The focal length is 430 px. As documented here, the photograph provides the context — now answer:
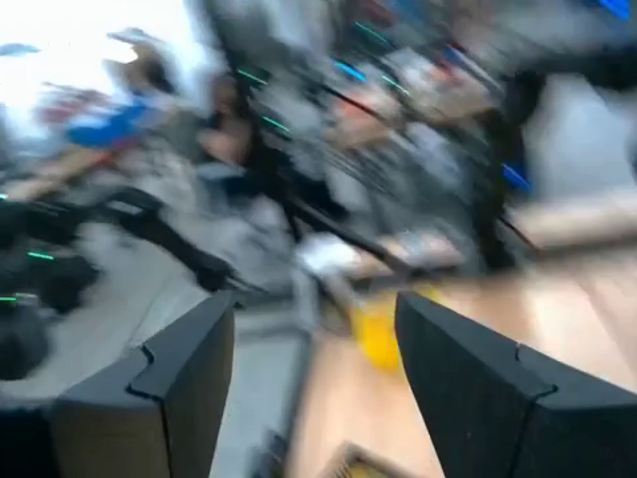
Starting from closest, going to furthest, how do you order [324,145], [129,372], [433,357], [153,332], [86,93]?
[129,372] < [433,357] < [324,145] < [153,332] < [86,93]

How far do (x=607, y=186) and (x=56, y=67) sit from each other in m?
4.44

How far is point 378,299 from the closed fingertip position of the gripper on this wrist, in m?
0.81

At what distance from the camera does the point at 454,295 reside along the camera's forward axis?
0.85m

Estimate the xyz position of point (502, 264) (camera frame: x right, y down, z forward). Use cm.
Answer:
(35.1, 5.0, 86.3)

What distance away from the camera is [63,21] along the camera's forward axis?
3.71 m

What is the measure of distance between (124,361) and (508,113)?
2.043 feet

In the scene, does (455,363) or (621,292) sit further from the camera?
(621,292)

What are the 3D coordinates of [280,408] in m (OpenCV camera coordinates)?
(-0.066, 0.287, 0.730)

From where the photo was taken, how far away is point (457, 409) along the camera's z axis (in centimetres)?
8.0

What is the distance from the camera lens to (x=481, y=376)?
0.07m

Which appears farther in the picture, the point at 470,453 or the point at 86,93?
the point at 86,93

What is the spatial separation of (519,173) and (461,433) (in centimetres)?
71.6

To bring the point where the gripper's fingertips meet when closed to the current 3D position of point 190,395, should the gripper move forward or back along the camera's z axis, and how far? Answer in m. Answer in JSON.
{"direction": "back", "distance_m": 0.042}

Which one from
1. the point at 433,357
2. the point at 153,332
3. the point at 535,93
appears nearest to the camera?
the point at 433,357

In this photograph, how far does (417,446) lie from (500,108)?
468 mm

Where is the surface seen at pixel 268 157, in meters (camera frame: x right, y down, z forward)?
(-0.096, -0.155, 0.814)

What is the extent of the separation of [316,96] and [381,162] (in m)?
0.54

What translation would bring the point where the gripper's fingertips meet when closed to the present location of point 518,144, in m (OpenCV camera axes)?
(0.283, -0.154, 0.532)

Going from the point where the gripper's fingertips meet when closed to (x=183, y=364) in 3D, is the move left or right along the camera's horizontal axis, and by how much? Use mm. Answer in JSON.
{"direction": "left", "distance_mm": 22}

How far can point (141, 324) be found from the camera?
110.06 inches

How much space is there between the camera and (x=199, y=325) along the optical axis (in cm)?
8.1

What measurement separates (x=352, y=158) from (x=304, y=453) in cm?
170.4

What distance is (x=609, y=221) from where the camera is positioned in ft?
2.85

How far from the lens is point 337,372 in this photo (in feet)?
2.52

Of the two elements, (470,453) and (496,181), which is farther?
(496,181)

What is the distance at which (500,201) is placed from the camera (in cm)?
78.0
